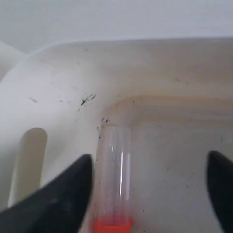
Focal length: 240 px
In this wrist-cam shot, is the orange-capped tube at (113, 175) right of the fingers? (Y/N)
N.
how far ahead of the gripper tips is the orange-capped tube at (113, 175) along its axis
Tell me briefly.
The orange-capped tube at (113, 175): 4.1 in.
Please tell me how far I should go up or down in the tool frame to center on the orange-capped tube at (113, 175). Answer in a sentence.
You need 3.2 in down.
